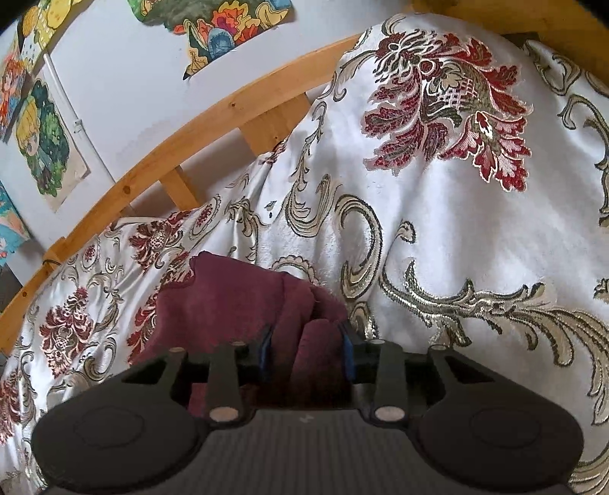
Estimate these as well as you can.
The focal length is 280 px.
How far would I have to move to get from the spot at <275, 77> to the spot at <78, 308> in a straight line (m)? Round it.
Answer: 0.55 meters
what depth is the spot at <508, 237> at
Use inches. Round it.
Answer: 5 inches
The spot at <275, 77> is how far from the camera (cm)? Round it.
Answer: 35 centimeters
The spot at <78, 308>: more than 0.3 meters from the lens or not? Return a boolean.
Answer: True
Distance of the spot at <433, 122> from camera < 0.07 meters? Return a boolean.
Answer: False
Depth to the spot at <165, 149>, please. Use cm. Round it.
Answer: 43 centimeters
